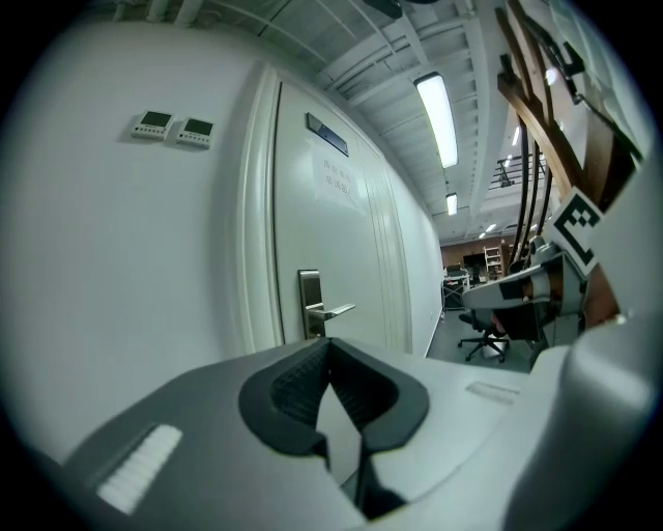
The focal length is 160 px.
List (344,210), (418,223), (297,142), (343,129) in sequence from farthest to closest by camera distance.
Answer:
(418,223)
(343,129)
(344,210)
(297,142)

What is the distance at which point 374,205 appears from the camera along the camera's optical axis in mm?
842

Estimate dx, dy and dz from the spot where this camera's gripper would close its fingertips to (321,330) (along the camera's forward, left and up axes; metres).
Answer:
(0.314, 0.036, -0.135)

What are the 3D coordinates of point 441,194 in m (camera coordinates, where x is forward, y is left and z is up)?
(2.662, -2.259, 1.434)

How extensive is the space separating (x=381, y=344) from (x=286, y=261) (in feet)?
2.050

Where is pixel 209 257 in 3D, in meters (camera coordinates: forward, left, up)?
(0.255, 0.233, 0.013)

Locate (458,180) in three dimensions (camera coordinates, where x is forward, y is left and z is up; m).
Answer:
(2.144, -2.264, 1.491)

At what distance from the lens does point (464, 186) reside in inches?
90.42

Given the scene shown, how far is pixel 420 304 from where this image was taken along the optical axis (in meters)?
1.385

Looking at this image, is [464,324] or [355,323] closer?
[355,323]

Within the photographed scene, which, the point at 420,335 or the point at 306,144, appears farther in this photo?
the point at 420,335

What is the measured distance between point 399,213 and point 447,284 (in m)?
2.913

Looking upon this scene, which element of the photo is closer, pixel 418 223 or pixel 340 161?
pixel 340 161

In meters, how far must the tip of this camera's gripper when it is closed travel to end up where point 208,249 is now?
0.296

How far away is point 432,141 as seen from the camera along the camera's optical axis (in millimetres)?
1361

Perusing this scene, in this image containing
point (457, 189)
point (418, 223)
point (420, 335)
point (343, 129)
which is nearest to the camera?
point (343, 129)

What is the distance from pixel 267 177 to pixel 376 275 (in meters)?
0.605

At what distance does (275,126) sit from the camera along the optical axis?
401 millimetres

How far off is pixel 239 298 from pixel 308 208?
1.056 feet

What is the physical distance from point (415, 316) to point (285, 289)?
1264 mm

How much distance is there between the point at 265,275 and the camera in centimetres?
33.5

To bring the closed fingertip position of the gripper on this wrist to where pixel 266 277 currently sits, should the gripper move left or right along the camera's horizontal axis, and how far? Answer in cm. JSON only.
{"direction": "left", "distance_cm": 15.5}

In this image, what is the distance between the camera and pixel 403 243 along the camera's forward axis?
1161mm

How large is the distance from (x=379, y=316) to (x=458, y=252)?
5756mm

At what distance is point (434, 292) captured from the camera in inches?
88.22

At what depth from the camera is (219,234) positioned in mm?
273

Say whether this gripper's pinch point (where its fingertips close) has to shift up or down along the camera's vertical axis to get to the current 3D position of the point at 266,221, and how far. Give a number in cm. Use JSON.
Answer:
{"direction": "up", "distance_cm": 15.8}
